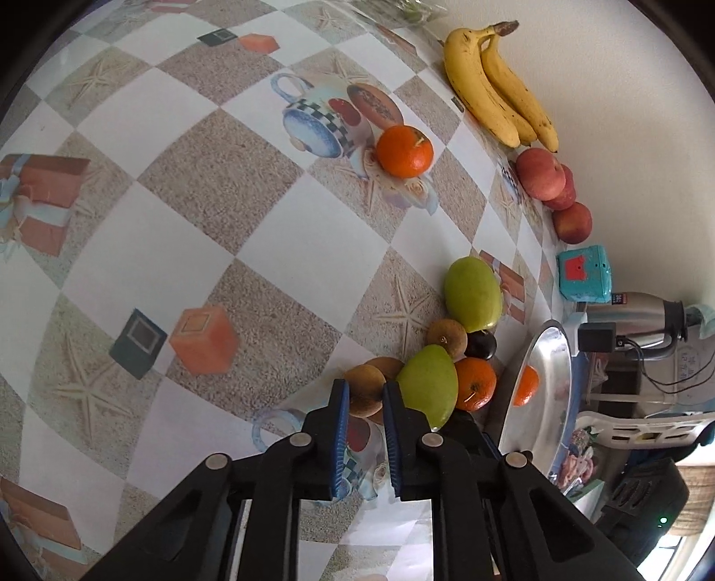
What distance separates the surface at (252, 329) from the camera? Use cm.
11.7
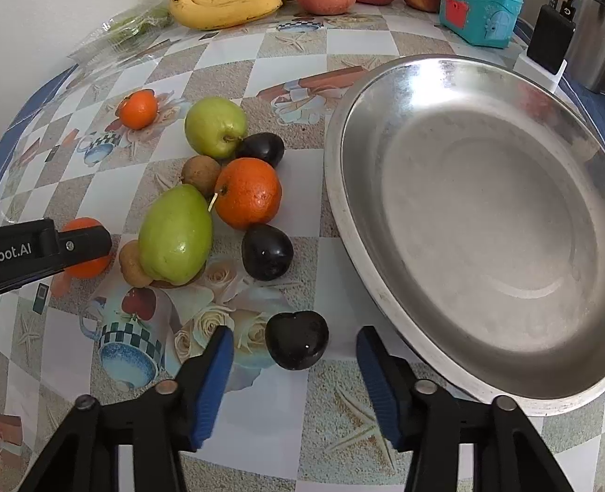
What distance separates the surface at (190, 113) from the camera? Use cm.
15.8
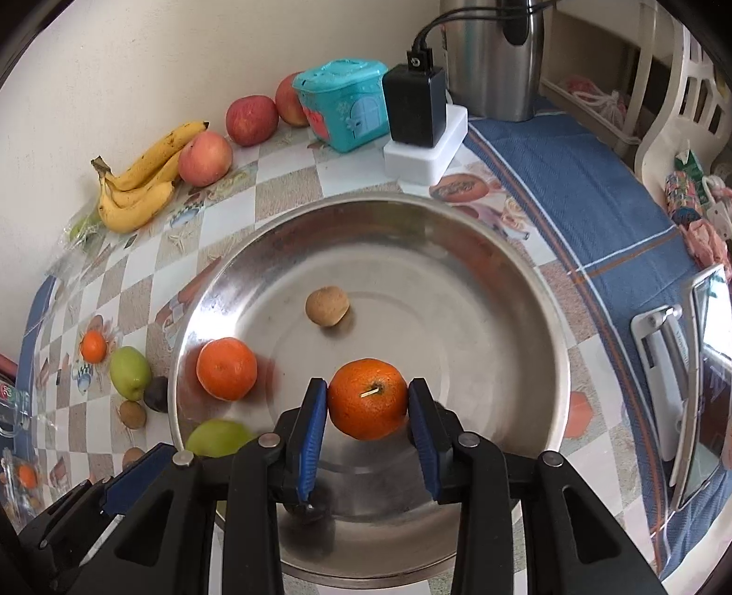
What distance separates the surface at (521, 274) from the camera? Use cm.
14.2
